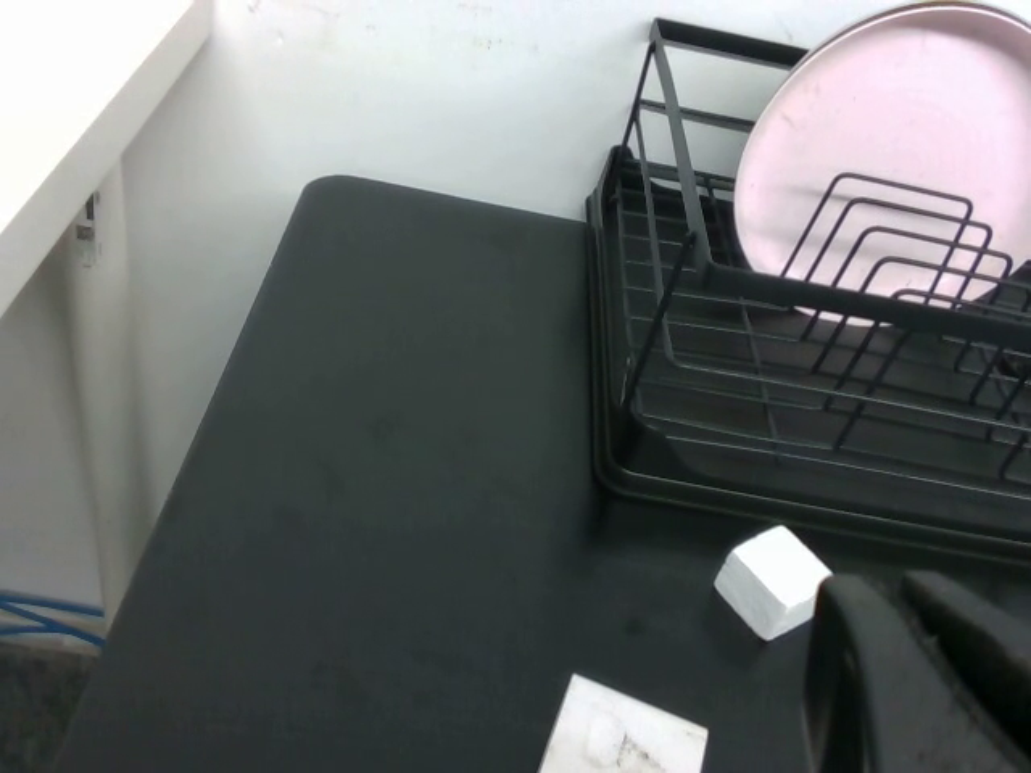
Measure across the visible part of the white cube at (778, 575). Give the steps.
Physical size: about 4.3 cm
Endpoints: (738, 616), (806, 548)
Size in pixels = sqrt((806 - 738)^2 + (616 - 548)^2) = 96 px
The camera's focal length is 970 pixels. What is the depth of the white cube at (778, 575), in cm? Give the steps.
Depth = focal length * physical size / size in pixels = 970 * 4.3 / 96 = 43.4 cm
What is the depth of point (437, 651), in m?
0.395
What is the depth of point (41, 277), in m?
0.722
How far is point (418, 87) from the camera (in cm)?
68.8
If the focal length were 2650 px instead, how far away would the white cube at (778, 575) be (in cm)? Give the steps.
Depth = focal length * physical size / size in pixels = 2650 * 4.3 / 96 = 118.7 cm
